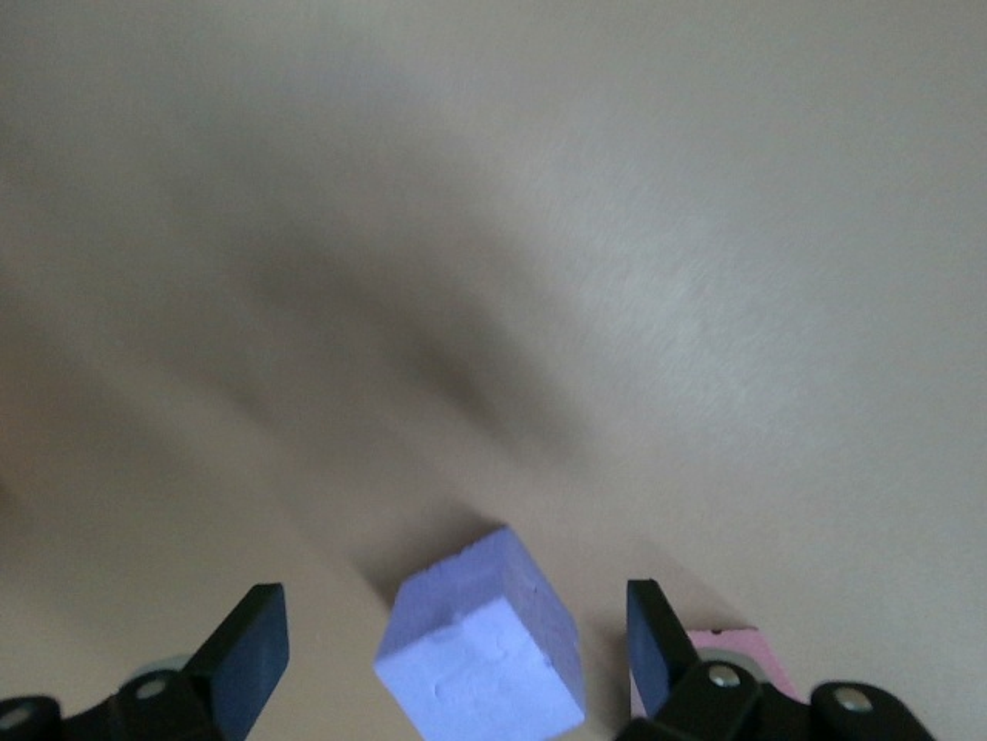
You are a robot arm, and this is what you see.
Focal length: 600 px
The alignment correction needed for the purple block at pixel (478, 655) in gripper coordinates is 0.5 centimetres right and 4.5 centimetres down.
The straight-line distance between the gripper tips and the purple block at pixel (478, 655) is 6.1 centimetres.
